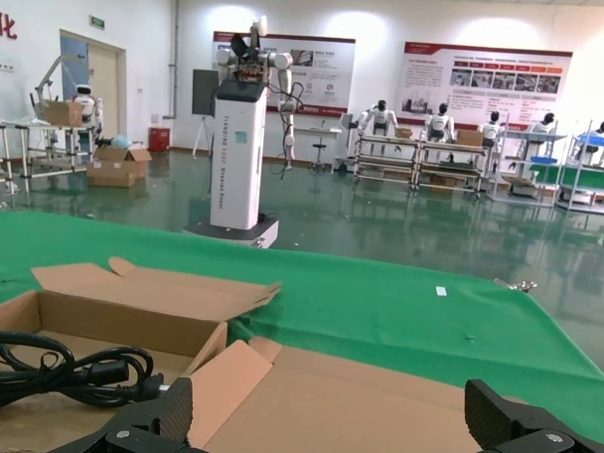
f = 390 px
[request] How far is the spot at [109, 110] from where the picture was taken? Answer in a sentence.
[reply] It's 6.05 metres away.
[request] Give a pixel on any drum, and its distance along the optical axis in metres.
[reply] The camera can't see the drum from here.
